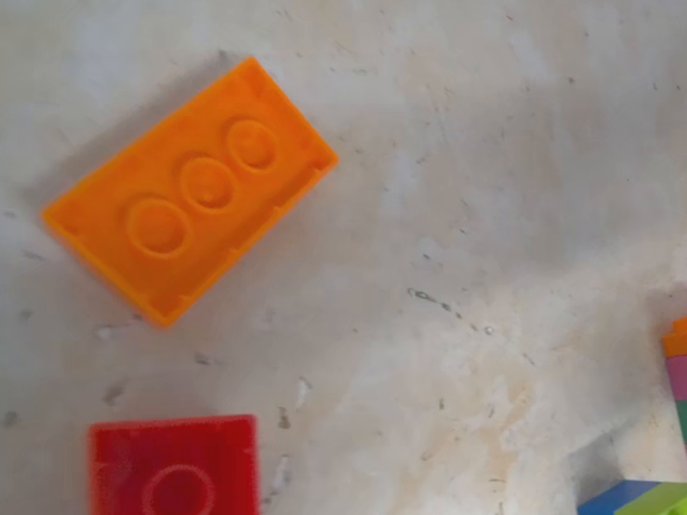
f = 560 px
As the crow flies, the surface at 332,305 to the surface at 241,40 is 7.2 cm.
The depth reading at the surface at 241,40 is 17.6 cm.
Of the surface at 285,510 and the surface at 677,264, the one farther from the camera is the surface at 677,264.
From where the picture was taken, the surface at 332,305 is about 16.7 cm away.
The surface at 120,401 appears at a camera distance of 14.2 cm.
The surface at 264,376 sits 15.5 cm from the camera.
